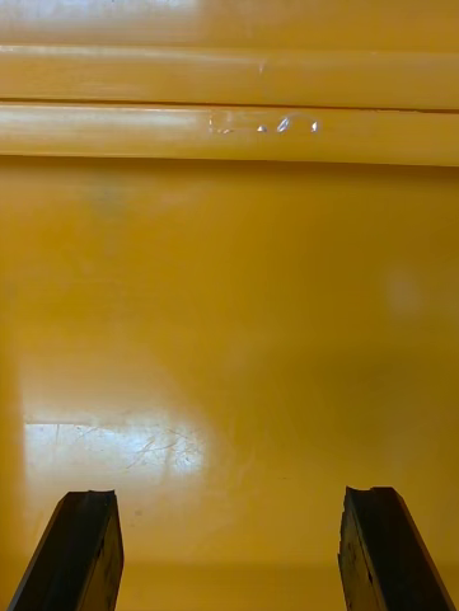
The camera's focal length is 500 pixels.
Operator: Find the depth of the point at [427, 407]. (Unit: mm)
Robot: Approx. 250 mm
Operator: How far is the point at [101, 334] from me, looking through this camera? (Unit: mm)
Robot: Approx. 235 mm
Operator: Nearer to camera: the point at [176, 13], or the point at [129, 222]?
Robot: The point at [176, 13]
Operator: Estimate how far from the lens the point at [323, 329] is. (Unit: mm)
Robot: Approx. 234 mm
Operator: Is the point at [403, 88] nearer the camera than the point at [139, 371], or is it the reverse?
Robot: The point at [403, 88]
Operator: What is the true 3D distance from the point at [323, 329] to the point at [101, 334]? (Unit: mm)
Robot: Approx. 104 mm
